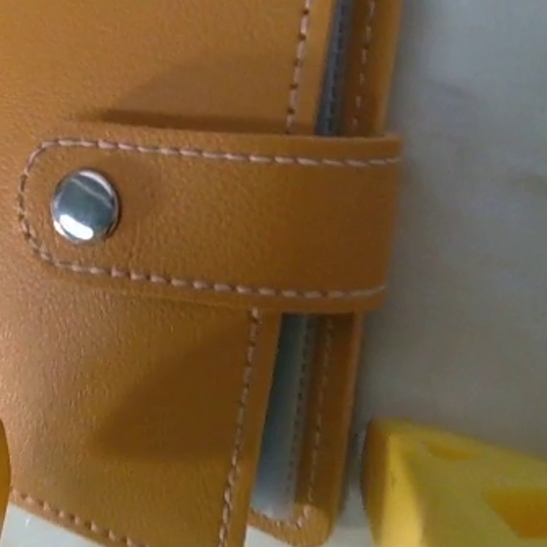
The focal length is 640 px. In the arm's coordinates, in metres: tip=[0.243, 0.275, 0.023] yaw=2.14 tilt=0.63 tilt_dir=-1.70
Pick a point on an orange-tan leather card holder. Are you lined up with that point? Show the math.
Orange-tan leather card holder: pixel (155, 161)
Spot straight below the gripper: (186, 450)
Error right in the image ~ 0.002 m
Error up in the image ~ 0.042 m
Image right, in the arm's axes = (cos(yaw), sin(yaw)) = (cos(2.14), sin(2.14)) = (-0.539, 0.842)
Image up, in the arm's axes = (-sin(yaw), cos(yaw)) = (-0.842, -0.539)
Move = error right * image right + error up * image up = 0.002 * (-0.539, 0.842) + 0.042 * (-0.842, -0.539) = (-0.036, -0.021) m
Target = tip + move = (0.243, 0.275) + (-0.036, -0.021) = (0.207, 0.254) m
Length of the move = sqrt((-0.036)**2 + (-0.021)**2) = 0.042 m
Lined up (within 0.02 m)? 0.042 >= 0.02, so no
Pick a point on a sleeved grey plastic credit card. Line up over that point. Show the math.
Sleeved grey plastic credit card: pixel (288, 393)
Spot straight below the gripper: (186, 450)
Error right in the image ~ 0.013 m
Error up in the image ~ 0.009 m
Image right, in the arm's axes = (cos(yaw), sin(yaw)) = (cos(2.14), sin(2.14)) = (-0.539, 0.842)
Image up, in the arm's axes = (-sin(yaw), cos(yaw)) = (-0.842, -0.539)
Move = error right * image right + error up * image up = 0.013 * (-0.539, 0.842) + 0.009 * (-0.842, -0.539) = (-0.015, 0.006) m
Target = tip + move = (0.243, 0.275) + (-0.015, 0.006) = (0.228, 0.281) m
Length of the move = sqrt((-0.015)**2 + 0.006**2) = 0.016 m
Lined up already (within 0.02 m)? 0.016 < 0.02, so yes
